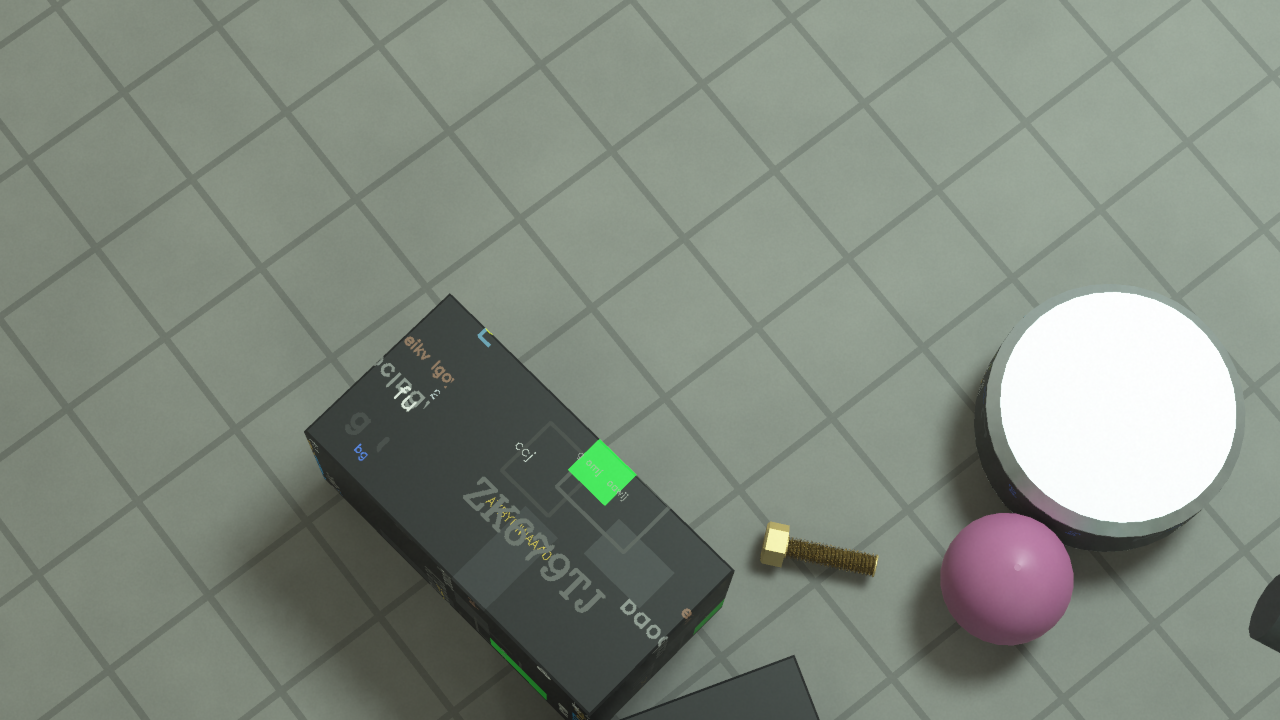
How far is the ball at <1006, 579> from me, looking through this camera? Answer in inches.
The depth is 32.8 in.
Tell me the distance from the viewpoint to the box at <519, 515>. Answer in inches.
Approximately 31.6 in.
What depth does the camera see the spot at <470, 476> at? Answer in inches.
About 31.7 in.
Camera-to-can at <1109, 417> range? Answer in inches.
The camera is 33.6 in from the can at <1109, 417>.
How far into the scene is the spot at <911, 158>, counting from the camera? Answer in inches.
That's 35.9 in.
